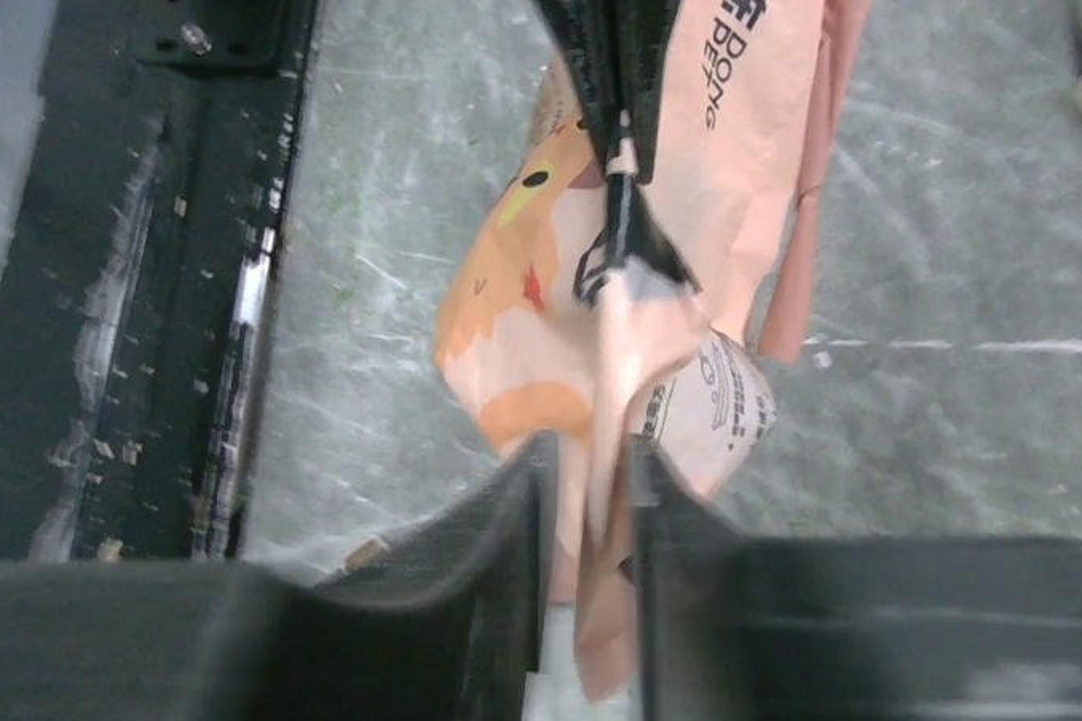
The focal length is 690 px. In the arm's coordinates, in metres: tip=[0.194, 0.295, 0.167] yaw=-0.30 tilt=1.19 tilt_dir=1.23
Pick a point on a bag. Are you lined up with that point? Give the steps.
Bag: pixel (591, 319)
Going straight down, the gripper lands at: (593, 450)
Gap right in the image ≈ -0.002 m
Gap up in the image ≈ 0.026 m
Image right, in the arm's axes = (cos(yaw), sin(yaw)) = (cos(-0.30), sin(-0.30)) = (0.955, -0.296)
Image up, in the arm's axes = (-sin(yaw), cos(yaw)) = (0.296, 0.955)
Move = gap right × image right + gap up × image up = -0.002 × (0.955, -0.296) + 0.026 × (0.296, 0.955) = (0.006, 0.025) m
Target = tip + move = (0.194, 0.295) + (0.006, 0.025) = (0.200, 0.320) m
Length of the move = √(0.006² + 0.025²) = 0.026 m
Lined up (within 0.02 m)? 0.026 ≥ 0.02, so no
